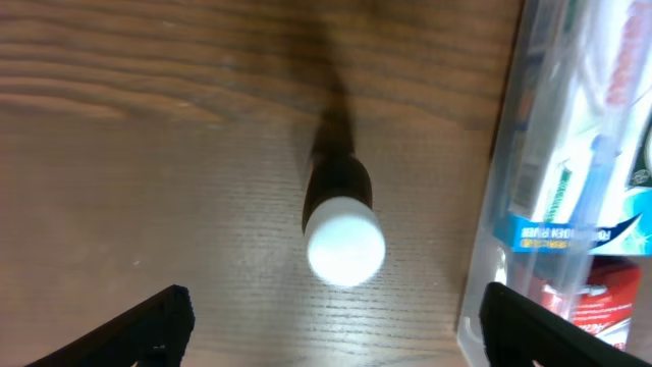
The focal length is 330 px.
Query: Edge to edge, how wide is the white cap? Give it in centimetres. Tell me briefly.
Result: The width across the white cap works out to 2.7 cm.
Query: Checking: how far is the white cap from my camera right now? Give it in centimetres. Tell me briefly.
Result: From the lens, the white cap is about 11.9 cm away.
